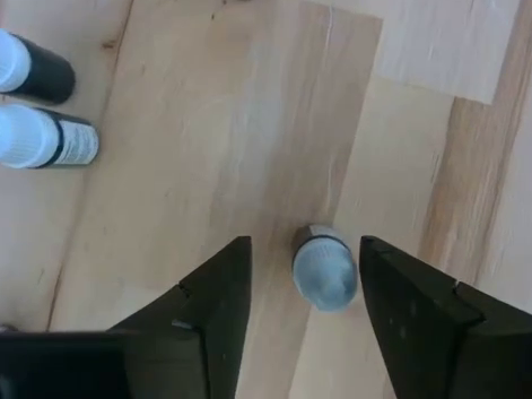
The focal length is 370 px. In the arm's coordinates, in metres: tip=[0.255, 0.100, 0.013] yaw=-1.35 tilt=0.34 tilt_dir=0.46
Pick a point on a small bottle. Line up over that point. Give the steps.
Small bottle: pixel (323, 267)
Where the gripper would land: (312, 256)
Offset right in the picture ≈ 0.002 m
Offset up in the picture ≈ 0.001 m
Picture right, in the arm's axes = (cos(yaw), sin(yaw)) = (cos(-1.35), sin(-1.35)) = (0.219, -0.976)
Picture up, in the arm's axes = (-sin(yaw), cos(yaw)) = (0.976, 0.219)
Move = offset right × picture right + offset up × picture up = 0.002 × (0.219, -0.976) + 0.001 × (0.976, 0.219) = (0.001, -0.002) m
New position = tip + move = (0.255, 0.100) + (0.001, -0.002) = (0.256, 0.098) m
Length of the move = √(0.001² + (-0.002)²) = 0.002 m
Lined up before moving (within 0.02 m)? 0.002 < 0.02, so yes
